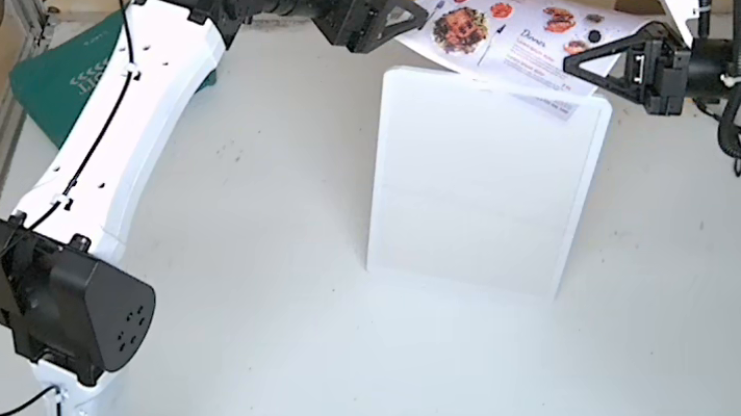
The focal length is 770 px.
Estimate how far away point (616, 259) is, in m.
0.980
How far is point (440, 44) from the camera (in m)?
0.767
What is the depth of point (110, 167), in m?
0.497
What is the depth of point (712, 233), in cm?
99.0
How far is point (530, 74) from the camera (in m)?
0.750
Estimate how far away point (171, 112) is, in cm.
51.6
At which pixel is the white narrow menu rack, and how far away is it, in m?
(459, 158), 0.793 m
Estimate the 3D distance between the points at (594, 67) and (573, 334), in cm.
35.8
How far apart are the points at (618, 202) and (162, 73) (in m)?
0.723
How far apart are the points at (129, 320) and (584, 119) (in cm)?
46.8
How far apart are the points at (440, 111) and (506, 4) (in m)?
0.127
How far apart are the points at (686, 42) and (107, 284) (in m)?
0.527
